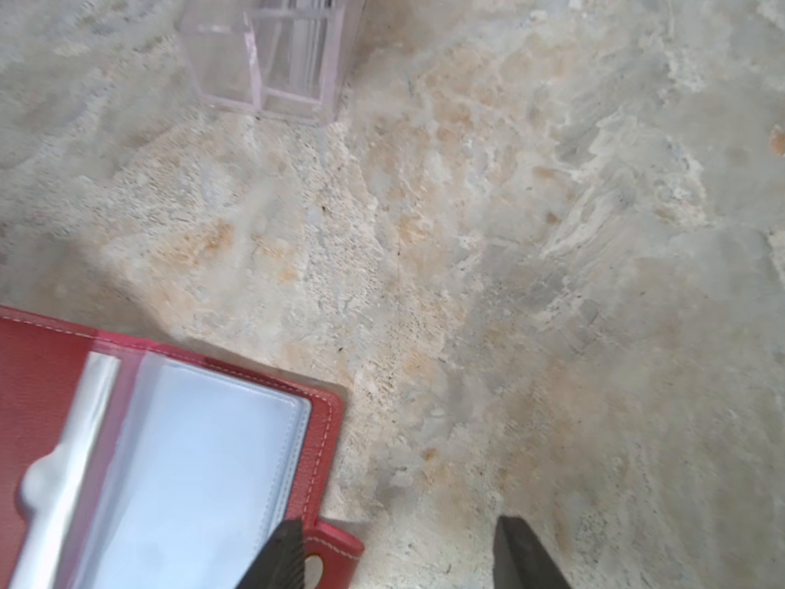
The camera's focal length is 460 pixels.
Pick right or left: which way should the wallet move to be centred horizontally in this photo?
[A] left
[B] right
[B] right
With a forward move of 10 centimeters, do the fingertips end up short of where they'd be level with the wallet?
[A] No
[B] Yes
[A] No
